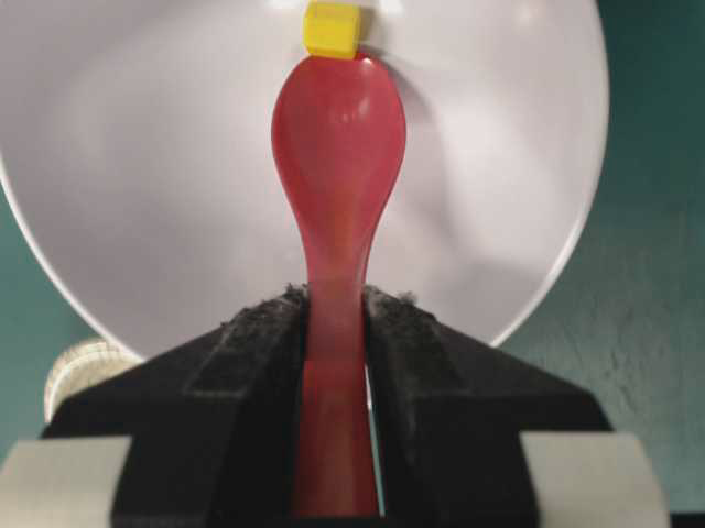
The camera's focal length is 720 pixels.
From where the camera stands, is pixel (326, 304) or pixel (129, 155) closer?
Answer:
Pixel (326, 304)
closer one? pixel (651, 396) / pixel (51, 228)
Answer:
Pixel (51, 228)
Point to the yellow hexagonal prism block.
Answer:
(328, 29)
At which pixel can you see a bowl, and how far away, in m?
Answer:
(133, 177), 0.208 metres
